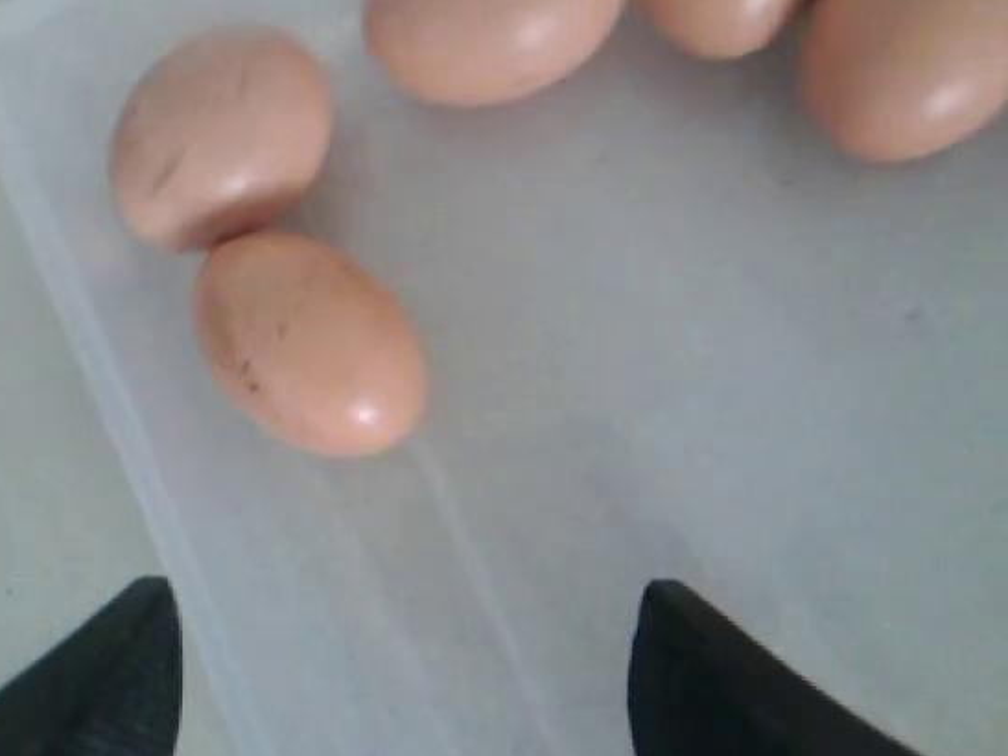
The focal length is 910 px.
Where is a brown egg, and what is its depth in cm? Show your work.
Pixel: (223, 133)
Edges: (109, 173), (328, 95)
Span in the image = √((328 - 109)² + (173 - 95)²) = 232 px
Real span ≈ 5.1 cm
Distance from the camera = focal length × real span / span in the image = 910 × 5.1 / 232 = 20.0 cm
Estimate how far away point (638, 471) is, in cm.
21.6
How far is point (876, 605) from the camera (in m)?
0.20
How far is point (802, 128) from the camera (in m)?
0.22
